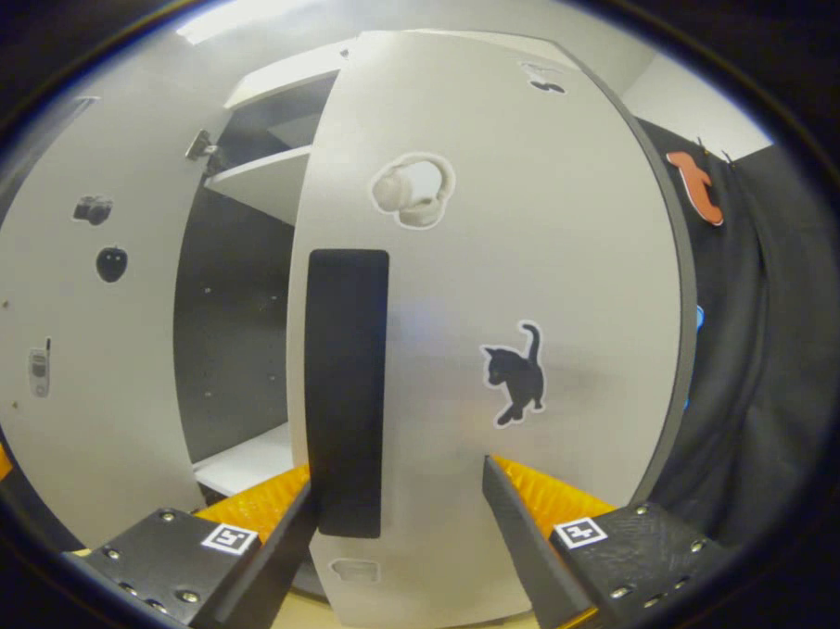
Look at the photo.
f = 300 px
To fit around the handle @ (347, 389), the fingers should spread 3.1 centimeters.
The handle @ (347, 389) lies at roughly 11.3 centimeters from the camera.
